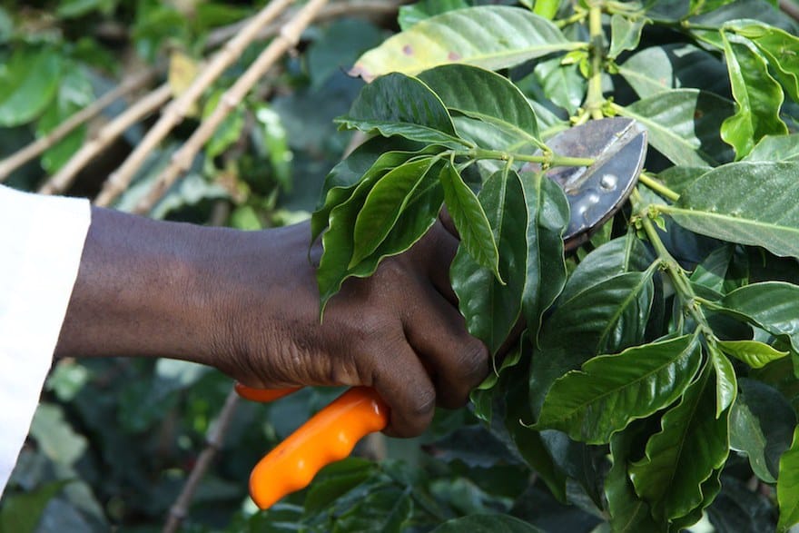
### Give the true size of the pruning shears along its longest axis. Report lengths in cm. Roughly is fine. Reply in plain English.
It's 21 cm long.

